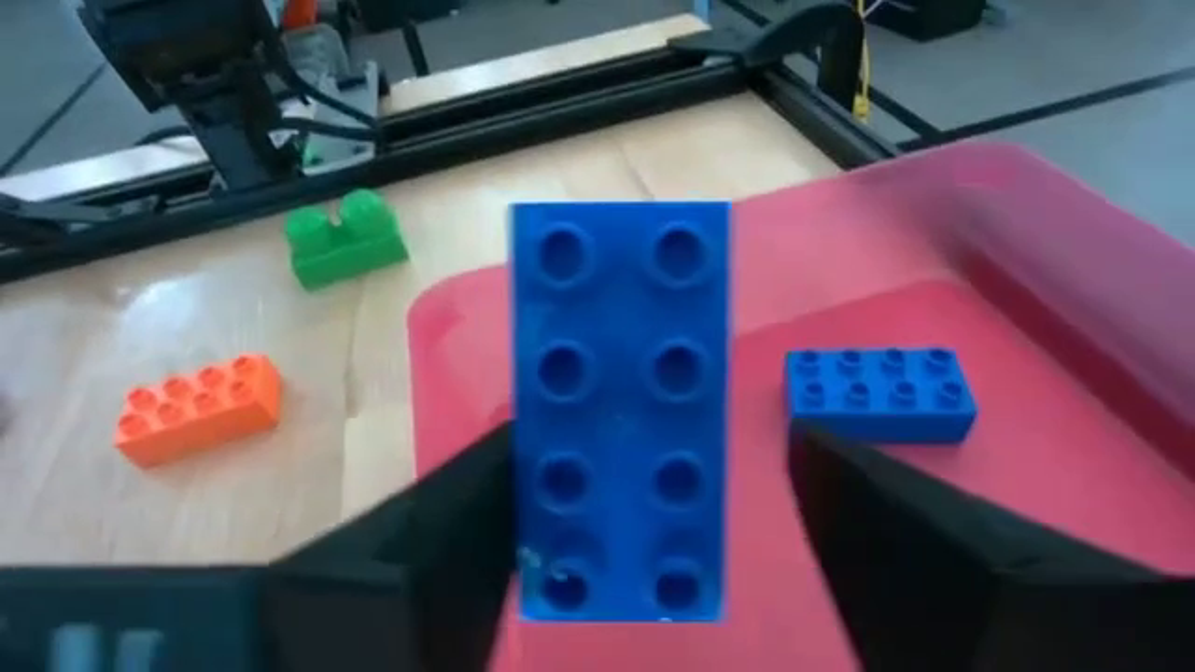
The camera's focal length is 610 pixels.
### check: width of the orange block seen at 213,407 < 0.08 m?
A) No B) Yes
B

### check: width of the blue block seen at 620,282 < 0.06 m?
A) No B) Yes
B

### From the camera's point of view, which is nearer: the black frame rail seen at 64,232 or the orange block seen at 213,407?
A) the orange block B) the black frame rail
A

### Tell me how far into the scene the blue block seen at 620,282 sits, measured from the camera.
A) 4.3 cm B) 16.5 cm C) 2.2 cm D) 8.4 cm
D

